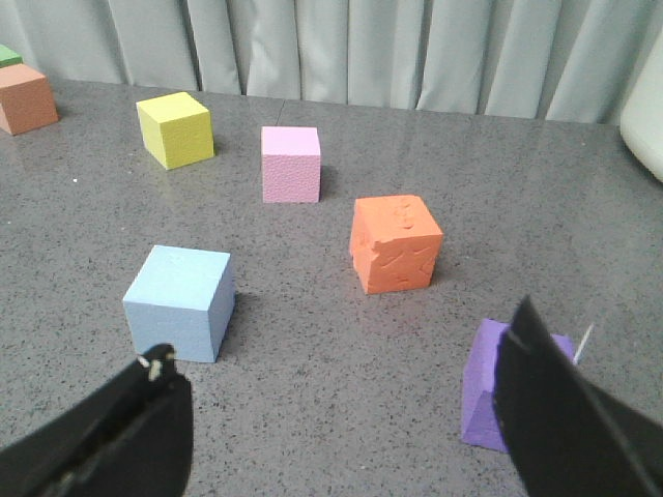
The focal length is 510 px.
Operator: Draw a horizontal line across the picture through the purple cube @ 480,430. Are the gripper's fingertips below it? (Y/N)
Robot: N
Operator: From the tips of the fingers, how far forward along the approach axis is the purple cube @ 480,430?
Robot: 6.6 in
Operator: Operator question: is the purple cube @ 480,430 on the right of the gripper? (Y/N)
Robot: Y
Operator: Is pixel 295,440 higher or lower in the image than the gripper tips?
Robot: lower
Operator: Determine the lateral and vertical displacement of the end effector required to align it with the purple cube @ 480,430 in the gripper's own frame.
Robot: 3.6 in right, 6.3 in down
